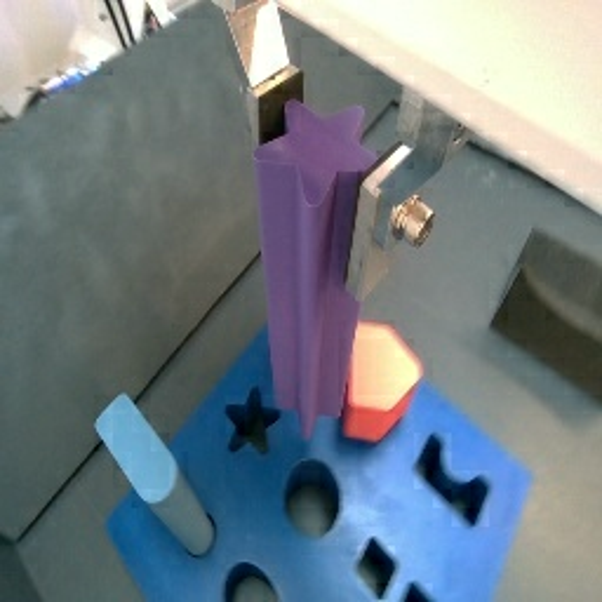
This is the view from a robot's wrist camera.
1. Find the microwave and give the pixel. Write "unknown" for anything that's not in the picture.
unknown
